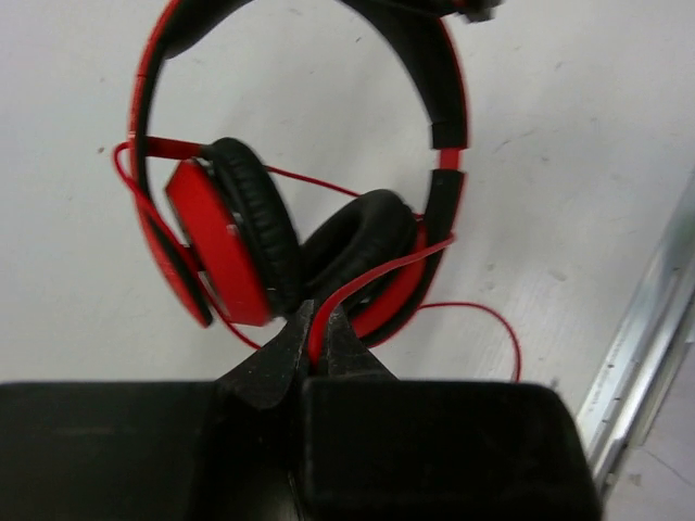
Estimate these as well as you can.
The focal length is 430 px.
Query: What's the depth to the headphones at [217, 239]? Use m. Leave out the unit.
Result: 0.189
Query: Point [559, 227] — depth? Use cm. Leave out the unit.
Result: 34.2
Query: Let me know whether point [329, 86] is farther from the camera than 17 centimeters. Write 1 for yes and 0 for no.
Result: 1
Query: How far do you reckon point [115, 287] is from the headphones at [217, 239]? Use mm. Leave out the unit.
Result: 256
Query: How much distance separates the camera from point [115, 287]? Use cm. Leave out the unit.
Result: 39.1
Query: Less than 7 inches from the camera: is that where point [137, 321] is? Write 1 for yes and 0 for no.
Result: 0
